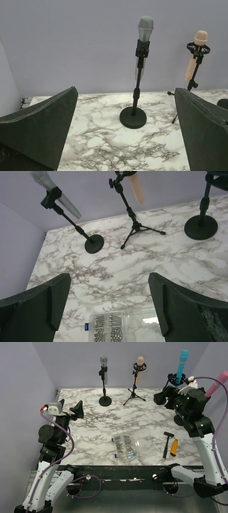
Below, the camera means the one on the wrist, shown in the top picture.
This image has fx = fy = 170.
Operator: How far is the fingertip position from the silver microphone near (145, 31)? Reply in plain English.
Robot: Something like 404 mm.
